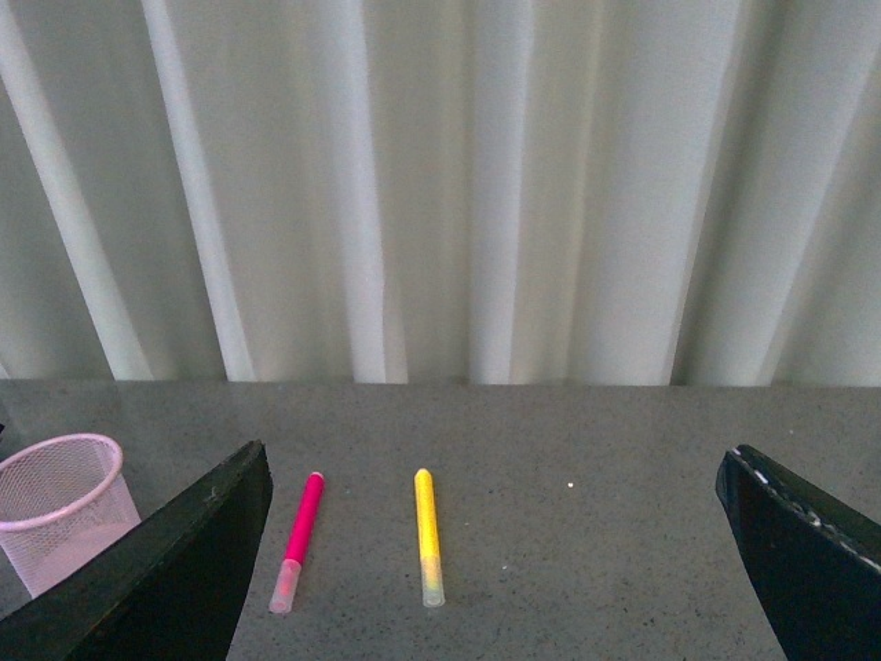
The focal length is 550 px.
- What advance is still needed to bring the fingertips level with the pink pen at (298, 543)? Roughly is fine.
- 22 centimeters
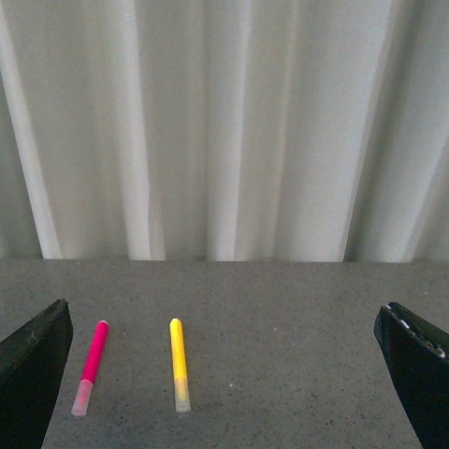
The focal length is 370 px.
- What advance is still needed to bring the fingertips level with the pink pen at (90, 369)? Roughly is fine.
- 21 centimeters
